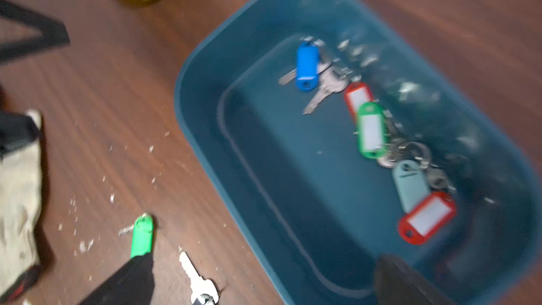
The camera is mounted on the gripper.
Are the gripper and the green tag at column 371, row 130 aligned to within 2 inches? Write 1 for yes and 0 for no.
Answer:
0
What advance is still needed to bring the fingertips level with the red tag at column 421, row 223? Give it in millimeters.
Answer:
About 79 millimeters, forward only.
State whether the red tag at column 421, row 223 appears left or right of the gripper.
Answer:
Looks like right.
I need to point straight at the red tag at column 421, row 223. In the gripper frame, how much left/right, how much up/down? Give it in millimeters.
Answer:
Shift 132 millimeters to the right and 57 millimeters down.
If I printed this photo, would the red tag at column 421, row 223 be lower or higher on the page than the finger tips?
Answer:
The red tag at column 421, row 223 is higher in the photo.
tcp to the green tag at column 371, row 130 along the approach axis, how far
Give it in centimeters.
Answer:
Around 12.9 centimeters to go.
